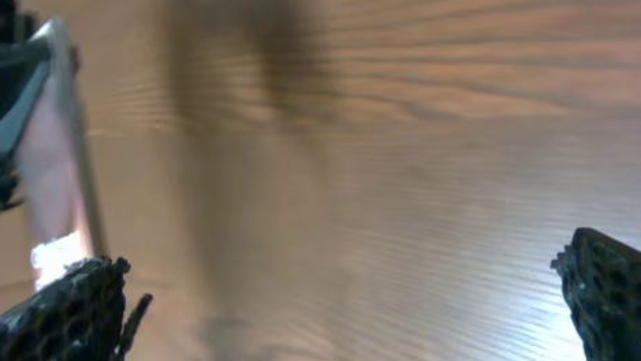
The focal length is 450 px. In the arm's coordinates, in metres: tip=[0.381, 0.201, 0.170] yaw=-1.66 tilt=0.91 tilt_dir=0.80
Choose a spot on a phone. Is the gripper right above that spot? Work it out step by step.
Phone: at (52, 159)
Where the gripper would land: (576, 215)
Error right in the picture ≈ -0.219 m
Error up in the picture ≈ 0.026 m
Picture right, in the arm's axes = (cos(yaw), sin(yaw)) = (cos(-1.66), sin(-1.66)) = (-0.089, -0.996)
Picture up, in the arm's axes = (-sin(yaw), cos(yaw)) = (0.996, -0.089)
Move = error right × picture right + error up × picture up = -0.219 × (-0.089, -0.996) + 0.026 × (0.996, -0.089) = (0.045, 0.216) m
Goal = tip + move = (0.381, 0.201) + (0.045, 0.216) = (0.426, 0.417) m
Distance to move = √(0.045² + 0.216²) = 0.221 m
Lined up (within 0.02 m)? 0.221 ≥ 0.02, so no
